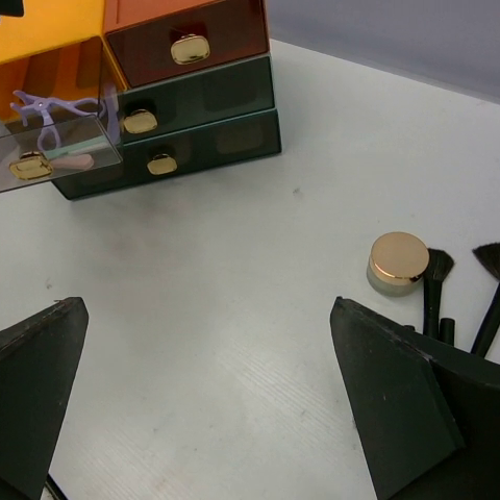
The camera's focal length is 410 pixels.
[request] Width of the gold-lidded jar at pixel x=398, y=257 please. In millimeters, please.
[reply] 51 millimeters
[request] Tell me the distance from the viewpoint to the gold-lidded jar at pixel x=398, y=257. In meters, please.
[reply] It's 0.42 meters away.
